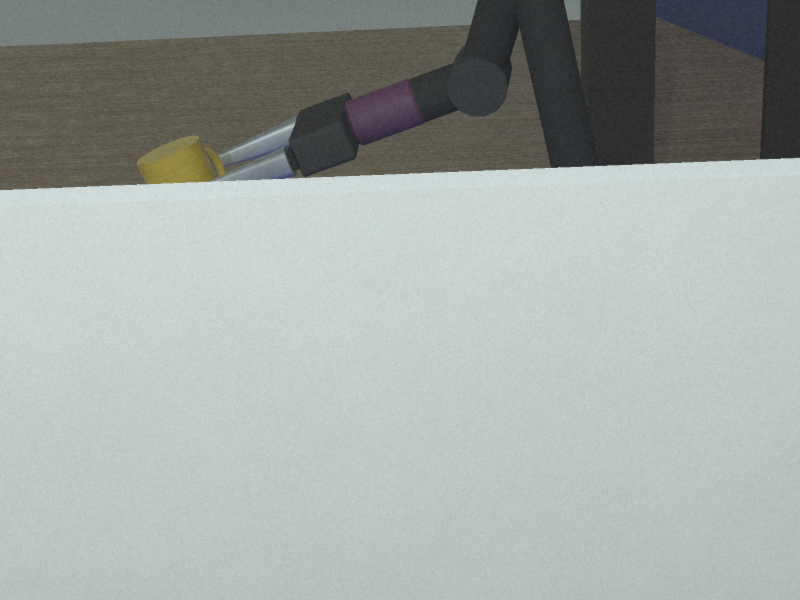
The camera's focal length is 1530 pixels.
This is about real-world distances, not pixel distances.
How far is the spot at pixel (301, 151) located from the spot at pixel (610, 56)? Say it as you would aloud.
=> One hundred ninety centimetres
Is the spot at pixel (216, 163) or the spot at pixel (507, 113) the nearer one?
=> The spot at pixel (216, 163)
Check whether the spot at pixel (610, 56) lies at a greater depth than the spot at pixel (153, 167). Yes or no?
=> Yes
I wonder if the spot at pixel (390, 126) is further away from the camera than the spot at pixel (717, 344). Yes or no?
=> Yes
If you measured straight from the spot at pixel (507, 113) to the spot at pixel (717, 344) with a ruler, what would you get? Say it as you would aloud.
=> Four hundred seventeen centimetres
